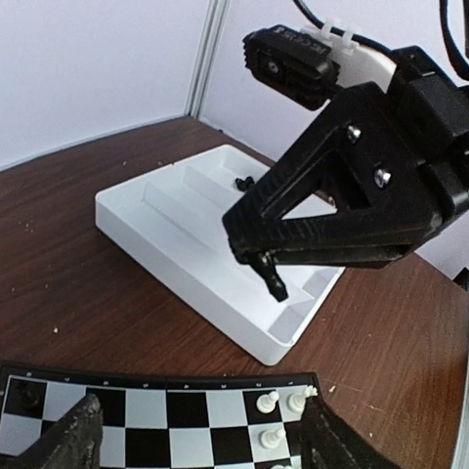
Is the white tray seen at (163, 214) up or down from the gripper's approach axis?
down
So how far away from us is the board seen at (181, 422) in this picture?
22.7cm
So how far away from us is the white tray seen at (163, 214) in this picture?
42.6cm
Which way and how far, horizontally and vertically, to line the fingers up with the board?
1.5cm to the left / 13.1cm down
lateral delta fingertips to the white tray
5.0cm to the left
